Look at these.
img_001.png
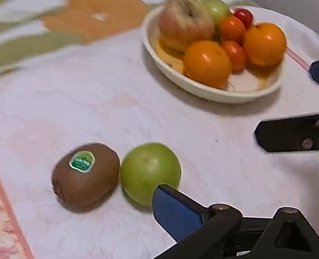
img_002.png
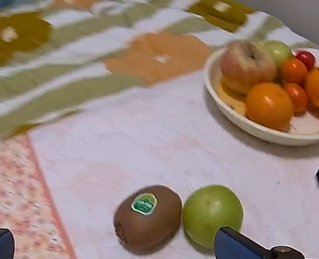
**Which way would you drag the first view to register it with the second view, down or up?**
Down.

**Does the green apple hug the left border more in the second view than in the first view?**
No.

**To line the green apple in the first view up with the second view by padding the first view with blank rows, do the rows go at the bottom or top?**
Top.

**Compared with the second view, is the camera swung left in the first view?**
No.

